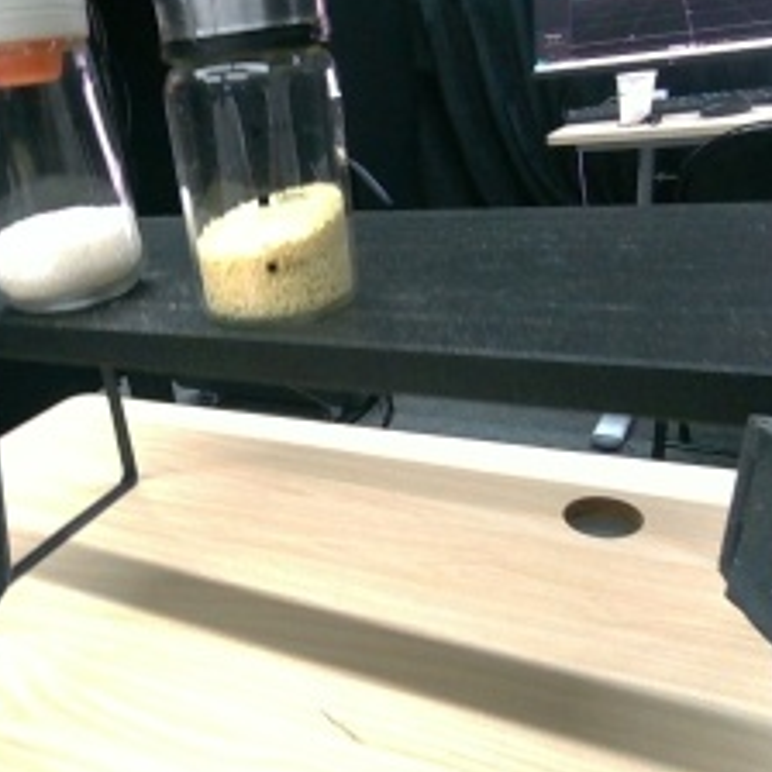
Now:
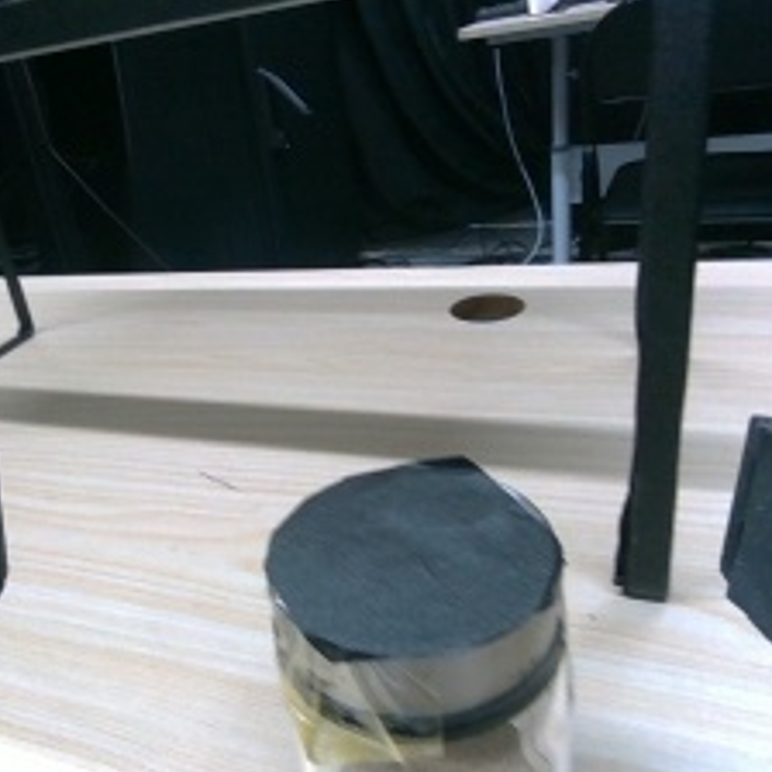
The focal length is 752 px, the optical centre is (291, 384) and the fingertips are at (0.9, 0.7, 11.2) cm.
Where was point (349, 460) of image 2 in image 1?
[475, 719]
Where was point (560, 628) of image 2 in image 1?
out of view
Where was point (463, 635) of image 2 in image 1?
out of view
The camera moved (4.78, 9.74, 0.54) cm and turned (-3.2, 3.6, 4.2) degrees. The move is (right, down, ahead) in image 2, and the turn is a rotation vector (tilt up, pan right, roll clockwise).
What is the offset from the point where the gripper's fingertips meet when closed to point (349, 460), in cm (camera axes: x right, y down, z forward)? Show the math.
In image 1: (475, 719)
Lens distortion: small
Corrected for the turn = (475, 719) rotated by (3.2, -3.6, -4.2) degrees = (444, 654)
Parallax in y = 654 − 460 = 194 px
Pixels from centre = 654 − 384 = 270 px
Depth = (focal length × move down − pixels from centre × move ahead) / parallax = (752 × 9.74 − 270 × 0.54) / 194 = (7324.48 − 145.8) / 194 = 7178.68 / 194 = 37.0 cm
Right of the camera = (x − centre x) × depth / focal length = (349 − 291) × 37.0 / 752 = 2.9 cm
Down from the camera = (y − centre y) × depth / focal length = (460 − 384) × 37.0 / 752 = 3.7 cm
From the fingertips = (right, down, depth) − fingertips = (2.9, 3.7, 37.0) − (0.9, 0.7, 11.2) = (2.0, 3.0, 25.8) cm
Would closing now pinch that exact spot? no
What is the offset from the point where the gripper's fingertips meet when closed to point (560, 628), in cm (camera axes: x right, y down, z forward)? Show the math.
In image 1: out of view, so can't triangulate
Depth ≈ 13.3 cm
Right of the camera = (x − centre x) × depth / focal length = (560 − 291) × 13.3 / 752 = 4.8 cm
Down from the camera = (y − centre y) × depth / focal length = (628 − 384) × 13.3 / 752 = 4.3 cm
From the fingertips = (right, down, depth) − fingertips = (4.8, 4.3, 13.3) − (0.9, 0.7, 11.2) = (3.9, 3.6, 2.1) cm
Would closing now pinch that exact spot? no
